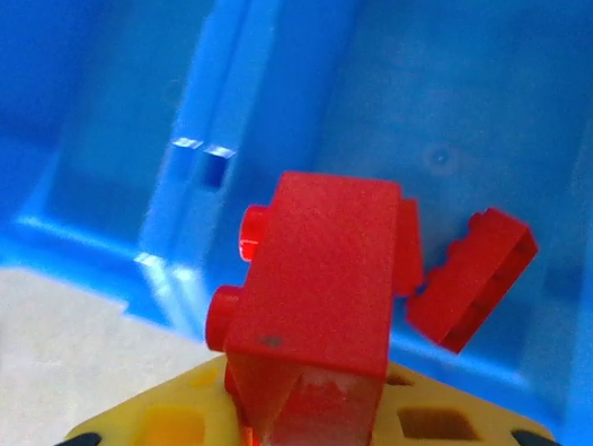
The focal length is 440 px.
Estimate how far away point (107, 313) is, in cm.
25.4
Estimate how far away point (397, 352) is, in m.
0.209
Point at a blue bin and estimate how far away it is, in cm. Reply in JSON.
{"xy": [133, 92], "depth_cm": 26.2}
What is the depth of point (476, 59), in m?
0.232
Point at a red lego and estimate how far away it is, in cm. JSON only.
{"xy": [484, 264], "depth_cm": 19.0}
